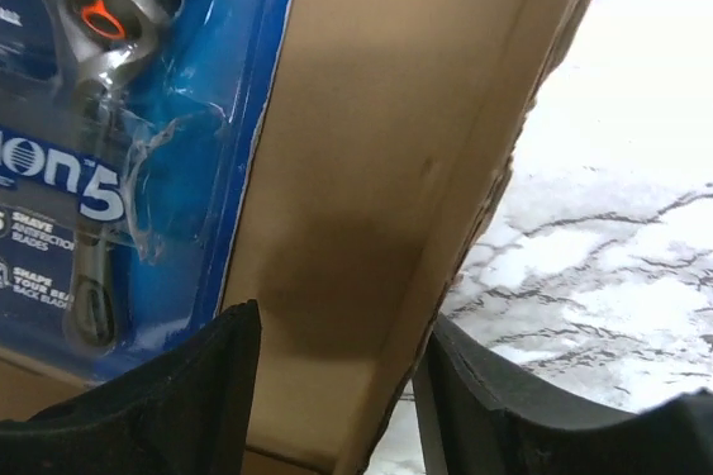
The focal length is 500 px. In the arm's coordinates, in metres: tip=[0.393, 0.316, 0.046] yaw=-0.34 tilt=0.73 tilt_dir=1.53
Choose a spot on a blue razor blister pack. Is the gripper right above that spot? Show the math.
Blue razor blister pack: at (109, 69)
Spot straight below the gripper: (345, 304)
Gap right in the picture ≈ -0.047 m
Gap up in the picture ≈ 0.070 m
Picture right, in the arm's axes = (cos(yaw), sin(yaw)) = (cos(-0.34), sin(-0.34)) = (0.943, -0.333)
Picture up, in the arm's axes = (-sin(yaw), cos(yaw)) = (0.333, 0.943)
Move = gap right * picture right + gap up * picture up = -0.047 * (0.943, -0.333) + 0.070 * (0.333, 0.943) = (-0.021, 0.082) m
New position = tip + move = (0.393, 0.316) + (-0.021, 0.082) = (0.372, 0.398) m
Distance to move = sqrt((-0.021)^2 + 0.082^2) = 0.085 m
Lined up (within 0.02 m)? 0.085 >= 0.02, so no
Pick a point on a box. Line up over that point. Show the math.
Box: at (418, 52)
Spot straight below the gripper: (345, 304)
Gap right in the picture ≈ 0.025 m
Gap up in the picture ≈ 0.076 m
Picture right, in the arm's axes = (cos(yaw), sin(yaw)) = (cos(-0.34), sin(-0.34)) = (0.943, -0.333)
Picture up, in the arm's axes = (-sin(yaw), cos(yaw)) = (0.333, 0.943)
Move = gap right * picture right + gap up * picture up = 0.025 * (0.943, -0.333) + 0.076 * (0.333, 0.943) = (0.049, 0.063) m
New position = tip + move = (0.393, 0.316) + (0.049, 0.063) = (0.442, 0.379) m
Distance to move = sqrt(0.049^2 + 0.063^2) = 0.080 m
Lined up before the move (within 0.02 m)? 0.080 >= 0.02, so no
